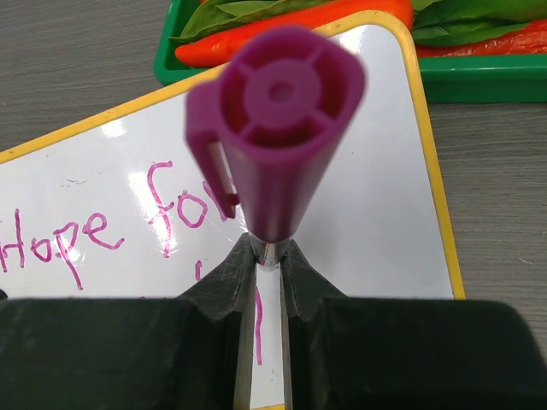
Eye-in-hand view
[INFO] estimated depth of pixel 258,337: 20.1 cm.
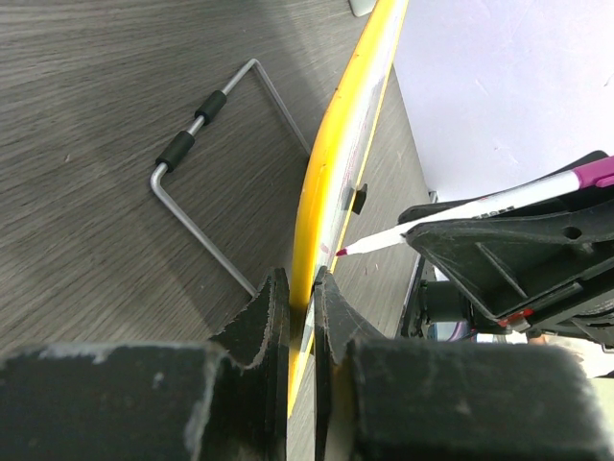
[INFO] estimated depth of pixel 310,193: 8.5 cm.
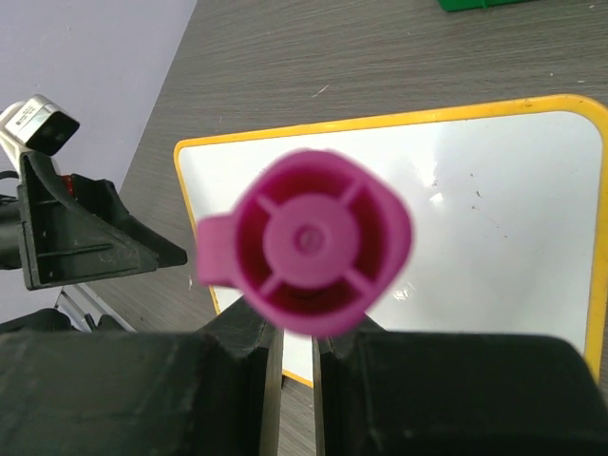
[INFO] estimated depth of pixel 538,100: 14.0 cm.
